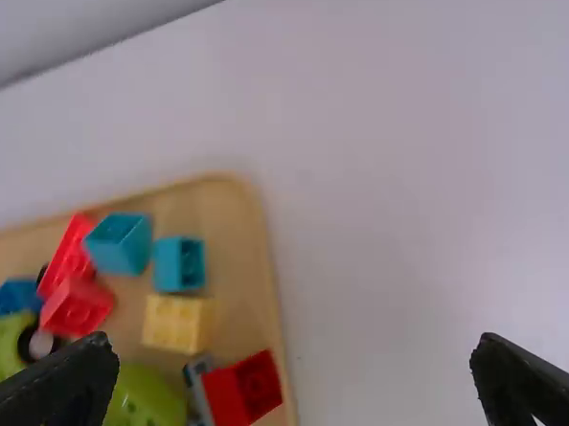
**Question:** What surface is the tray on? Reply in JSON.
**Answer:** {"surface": "plain pale, whitish surface"}

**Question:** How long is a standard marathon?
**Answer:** A standard marathon is about 42.195 kilometres long.

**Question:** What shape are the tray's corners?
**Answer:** Smoothly rounded

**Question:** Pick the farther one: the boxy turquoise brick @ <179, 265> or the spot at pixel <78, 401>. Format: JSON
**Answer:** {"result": "boxy turquoise brick @ <179, 265>"}

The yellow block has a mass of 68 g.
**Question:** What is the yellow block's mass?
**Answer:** The yellow block's mass is 68 g.

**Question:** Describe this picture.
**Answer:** Colourful toy blocks and a few rounded pieces sit in a light brown tray at the lower left of a plain pale surface, with dark gripper tips at the bottom edge.

